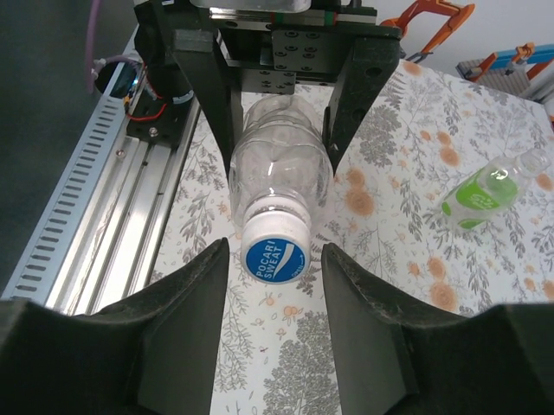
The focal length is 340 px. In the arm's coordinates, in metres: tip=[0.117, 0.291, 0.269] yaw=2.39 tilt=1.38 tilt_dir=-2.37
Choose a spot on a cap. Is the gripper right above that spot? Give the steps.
Cap: pixel (275, 233)
Going straight down, the gripper lands at: (274, 249)
Gap right in the image: about -0.004 m
Gap up in the image: about -0.001 m
Image right, in the arm's axes = (cos(yaw), sin(yaw)) = (cos(2.39), sin(2.39)) = (-0.731, 0.683)
Image up, in the arm's axes = (-sin(yaw), cos(yaw)) = (-0.683, -0.731)
Move = gap right * image right + gap up * image up = -0.004 * (-0.731, 0.683) + (-0.001) * (-0.683, -0.731) = (0.004, -0.002) m
Goal = tip + move = (0.117, 0.291) + (0.004, -0.002) = (0.121, 0.289) m
Length of the move = sqrt(0.004^2 + (-0.002)^2) = 0.004 m
Lined up (within 0.02 m)? 0.004 < 0.02, so yes
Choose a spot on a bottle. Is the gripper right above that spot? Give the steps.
Bottle: pixel (281, 170)
Going straight down, the gripper lands at: (274, 249)
Gap right in the image: about 0.002 m
Gap up in the image: about 0.040 m
Image right, in the arm's axes = (cos(yaw), sin(yaw)) = (cos(2.39), sin(2.39)) = (-0.731, 0.683)
Image up, in the arm's axes = (-sin(yaw), cos(yaw)) = (-0.683, -0.731)
Move = gap right * image right + gap up * image up = 0.002 * (-0.731, 0.683) + 0.040 * (-0.683, -0.731) = (-0.029, -0.028) m
Goal = tip + move = (0.117, 0.291) + (-0.029, -0.028) = (0.088, 0.263) m
Length of the move = sqrt((-0.029)^2 + (-0.028)^2) = 0.040 m
Lined up (within 0.02 m)? 0.040 >= 0.02, so no
